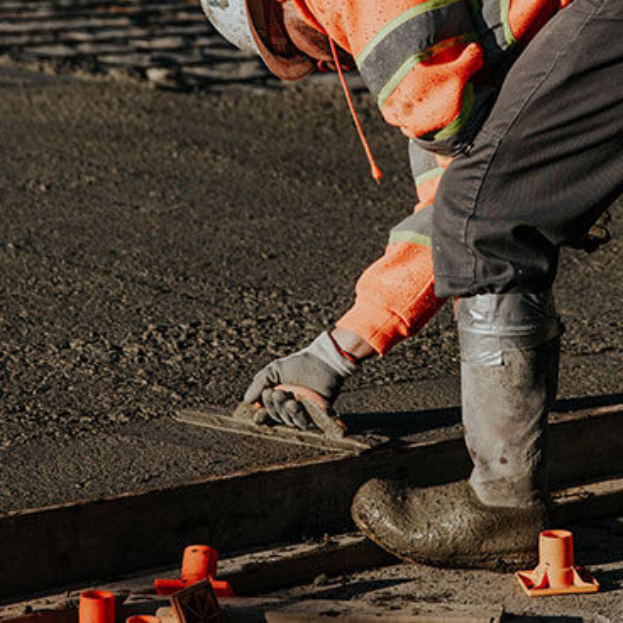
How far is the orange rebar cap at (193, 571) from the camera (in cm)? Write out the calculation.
Endpoints: (153, 584), (231, 586)
True span ≈ 13.8 cm
Span in the image = √((231 − 153)² + (586 − 584)²) = 78 px
Focal length ≈ 3830 px
Distance from the camera = focal length × true span / span in the image = 3830 × 13.8 / 78 = 677.6 cm
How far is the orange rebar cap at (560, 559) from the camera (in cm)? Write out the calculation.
Endpoints: (516, 581), (598, 581)
True span ≈ 15.1 cm
Span in the image = 598 − 516 = 82 px
Distance from the camera = focal length × true span / span in the image = 3830 × 15.1 / 82 = 705.3 cm
